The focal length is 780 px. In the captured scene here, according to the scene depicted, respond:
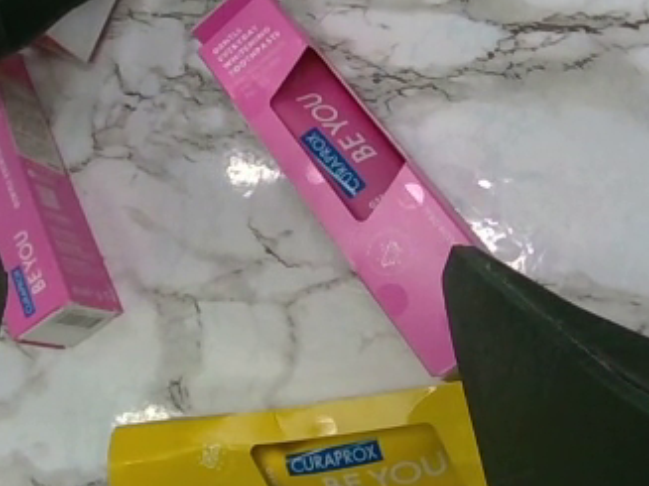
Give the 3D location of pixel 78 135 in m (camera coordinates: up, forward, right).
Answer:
(0.051, 0.362, -0.118)

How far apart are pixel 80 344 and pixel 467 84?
19.7cm

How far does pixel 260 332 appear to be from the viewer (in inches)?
12.18

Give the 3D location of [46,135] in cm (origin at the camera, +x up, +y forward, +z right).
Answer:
(5.1, 35.9, -13.2)

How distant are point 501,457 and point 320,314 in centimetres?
18.1

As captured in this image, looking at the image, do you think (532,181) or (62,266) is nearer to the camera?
(532,181)

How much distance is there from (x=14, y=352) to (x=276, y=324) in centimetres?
13.2

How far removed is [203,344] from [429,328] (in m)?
0.105

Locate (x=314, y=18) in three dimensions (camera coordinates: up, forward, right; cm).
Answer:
(9.6, 32.7, -0.4)

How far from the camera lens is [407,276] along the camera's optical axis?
10.17 inches

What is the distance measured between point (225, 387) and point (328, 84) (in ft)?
0.410

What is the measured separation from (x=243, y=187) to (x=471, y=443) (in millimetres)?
141

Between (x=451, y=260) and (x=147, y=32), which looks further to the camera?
(x=147, y=32)

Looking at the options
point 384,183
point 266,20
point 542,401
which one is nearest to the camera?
point 542,401

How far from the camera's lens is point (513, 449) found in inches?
4.64

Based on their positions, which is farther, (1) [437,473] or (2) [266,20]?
(2) [266,20]

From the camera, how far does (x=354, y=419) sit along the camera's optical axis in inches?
9.96

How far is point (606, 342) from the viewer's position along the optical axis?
0.326ft

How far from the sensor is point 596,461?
0.090m

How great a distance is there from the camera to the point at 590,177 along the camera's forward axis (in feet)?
0.906

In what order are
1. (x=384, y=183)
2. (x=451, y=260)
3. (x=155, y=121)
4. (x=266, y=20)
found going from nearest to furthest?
1. (x=451, y=260)
2. (x=384, y=183)
3. (x=266, y=20)
4. (x=155, y=121)

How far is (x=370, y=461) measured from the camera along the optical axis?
25.7cm

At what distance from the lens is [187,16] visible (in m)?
0.352
